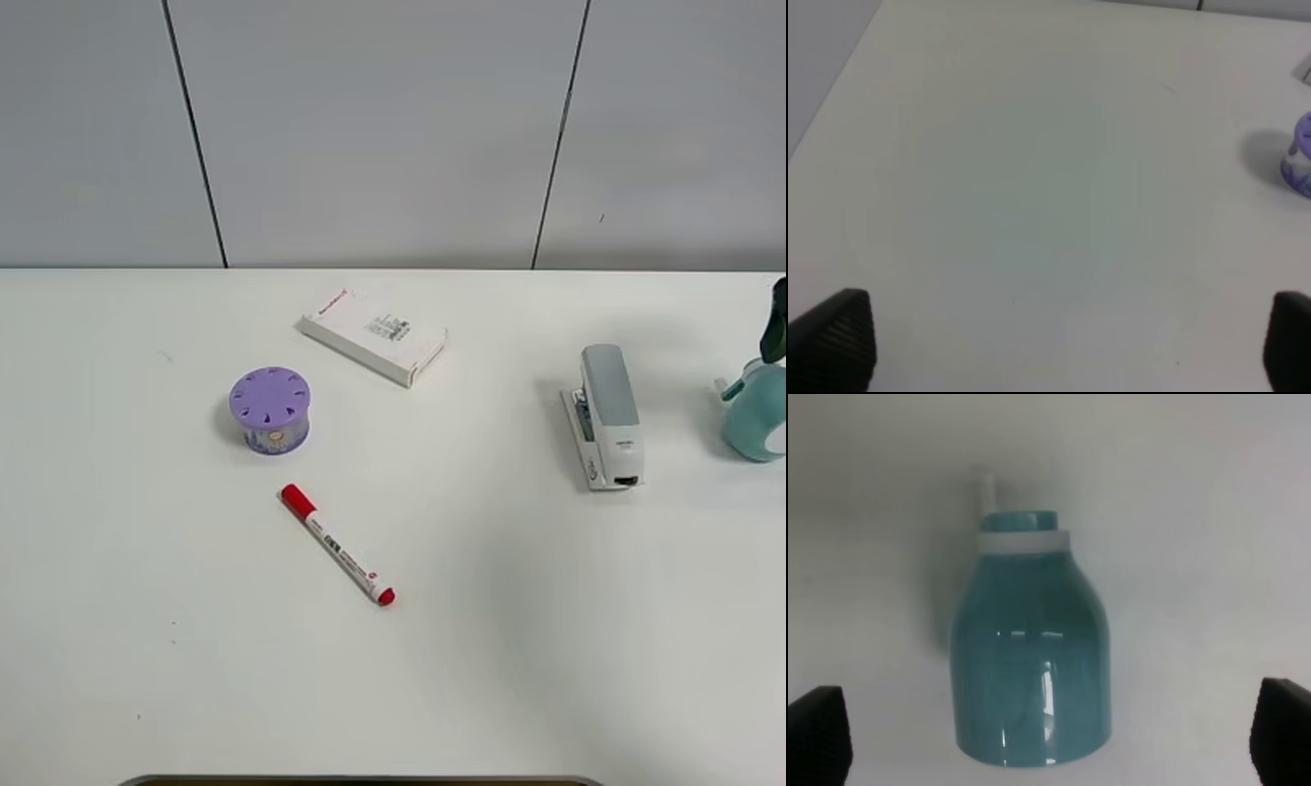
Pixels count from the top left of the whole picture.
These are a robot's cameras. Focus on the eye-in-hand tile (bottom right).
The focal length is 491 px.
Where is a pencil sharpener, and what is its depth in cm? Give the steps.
Position in the image: (1028, 655)
Opposite edges: (1026, 511), (1032, 766)
Size in pixels = sqrt((1032 - 1026)^2 + (766 - 511)^2) = 255 px
True size ≈ 8.7 cm
Depth = focal length * true size / size in pixels = 491 * 8.7 / 255 = 16.8 cm
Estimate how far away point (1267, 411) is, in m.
0.239
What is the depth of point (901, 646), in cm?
25.2
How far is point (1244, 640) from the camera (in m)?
0.253
